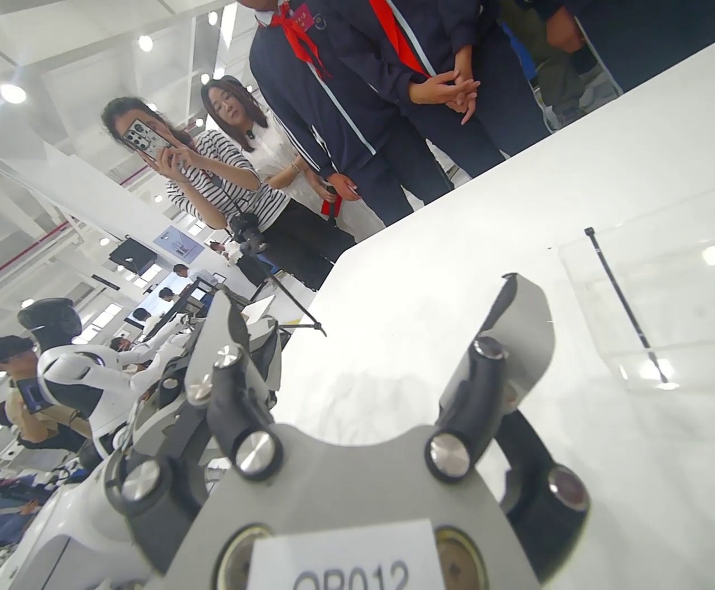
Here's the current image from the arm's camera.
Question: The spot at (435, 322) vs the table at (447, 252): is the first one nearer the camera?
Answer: Yes.

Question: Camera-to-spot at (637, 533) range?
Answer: 11.3 cm from the camera.

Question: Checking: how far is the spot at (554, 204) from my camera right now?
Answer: That's 27.1 cm.

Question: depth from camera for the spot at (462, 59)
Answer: Around 62.2 cm.

